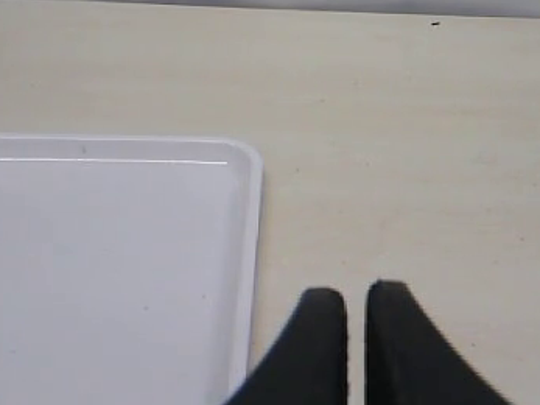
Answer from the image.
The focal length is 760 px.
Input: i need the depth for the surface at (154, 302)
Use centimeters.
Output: 36.1 cm
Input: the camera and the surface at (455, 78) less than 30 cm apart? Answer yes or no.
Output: No
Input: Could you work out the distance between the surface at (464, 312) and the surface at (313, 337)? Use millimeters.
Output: 267 mm
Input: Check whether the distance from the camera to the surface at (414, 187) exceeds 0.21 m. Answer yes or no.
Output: Yes
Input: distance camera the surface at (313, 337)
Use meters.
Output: 0.096 m
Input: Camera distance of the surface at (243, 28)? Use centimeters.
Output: 59.6 cm
